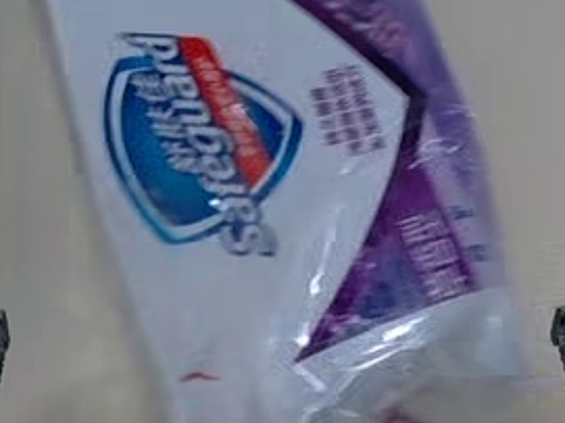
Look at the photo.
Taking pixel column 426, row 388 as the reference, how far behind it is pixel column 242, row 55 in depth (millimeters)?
21 mm.
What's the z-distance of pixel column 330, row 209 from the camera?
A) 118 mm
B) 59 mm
A) 118 mm
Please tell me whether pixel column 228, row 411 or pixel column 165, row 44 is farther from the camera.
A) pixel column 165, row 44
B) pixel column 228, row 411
A) pixel column 165, row 44
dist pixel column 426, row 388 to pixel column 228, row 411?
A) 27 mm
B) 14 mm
A) 27 mm
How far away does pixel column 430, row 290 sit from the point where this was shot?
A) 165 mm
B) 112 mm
B) 112 mm
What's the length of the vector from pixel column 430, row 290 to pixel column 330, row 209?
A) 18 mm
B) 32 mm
A) 18 mm
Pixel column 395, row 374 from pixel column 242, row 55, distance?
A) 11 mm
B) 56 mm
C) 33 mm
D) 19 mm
B) 56 mm
